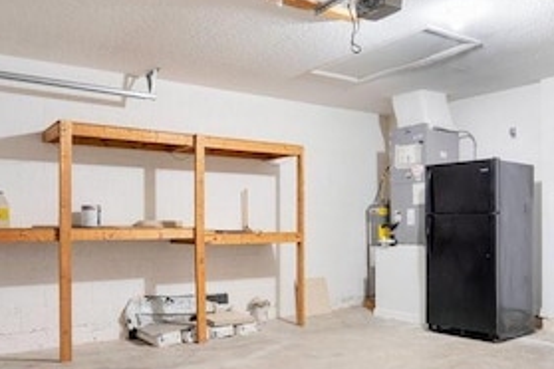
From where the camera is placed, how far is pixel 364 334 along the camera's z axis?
444cm

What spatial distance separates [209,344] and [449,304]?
2.17m

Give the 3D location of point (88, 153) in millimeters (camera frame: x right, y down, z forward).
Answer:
(-1597, -243, 4382)

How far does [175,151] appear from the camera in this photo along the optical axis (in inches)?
186

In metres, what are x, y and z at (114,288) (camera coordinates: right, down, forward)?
(-1.41, 0.92, 4.38)

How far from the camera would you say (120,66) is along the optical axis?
14.4ft

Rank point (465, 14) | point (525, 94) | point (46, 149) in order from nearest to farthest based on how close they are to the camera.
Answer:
point (465, 14) → point (46, 149) → point (525, 94)

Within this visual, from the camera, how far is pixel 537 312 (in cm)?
479

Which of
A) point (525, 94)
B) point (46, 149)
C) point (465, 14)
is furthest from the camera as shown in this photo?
point (525, 94)

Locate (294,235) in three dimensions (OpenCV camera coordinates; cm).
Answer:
(17, 49, 472)

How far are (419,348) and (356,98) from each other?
281cm

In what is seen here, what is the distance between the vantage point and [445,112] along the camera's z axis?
548cm

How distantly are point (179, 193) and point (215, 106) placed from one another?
0.96m

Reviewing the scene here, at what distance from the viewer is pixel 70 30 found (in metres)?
3.60

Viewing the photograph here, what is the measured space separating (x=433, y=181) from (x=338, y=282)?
5.73ft

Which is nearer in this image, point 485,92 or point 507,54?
point 507,54

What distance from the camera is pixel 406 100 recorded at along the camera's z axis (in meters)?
5.40

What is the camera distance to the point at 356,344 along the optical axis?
4.06 metres

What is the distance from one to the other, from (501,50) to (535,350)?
238 centimetres

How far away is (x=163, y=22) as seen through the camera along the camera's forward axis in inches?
137

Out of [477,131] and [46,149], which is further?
[477,131]

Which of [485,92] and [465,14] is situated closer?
[465,14]

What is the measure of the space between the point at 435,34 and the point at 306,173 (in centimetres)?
236
